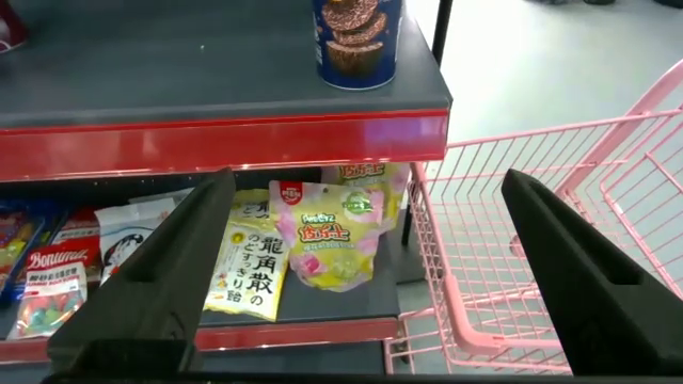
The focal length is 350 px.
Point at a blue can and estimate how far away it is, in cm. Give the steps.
Position in the image: (358, 38)
Edge pixels: (317, 44), (396, 44)
Apparent size = 396 - 317 = 79 px
Physical size ~ 5.7 cm
Distance = focal length * physical size / apparent size = 350 * 5.7 / 79 = 25.3 cm
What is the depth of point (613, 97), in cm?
191.3
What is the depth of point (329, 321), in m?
0.574
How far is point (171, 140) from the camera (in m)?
0.257
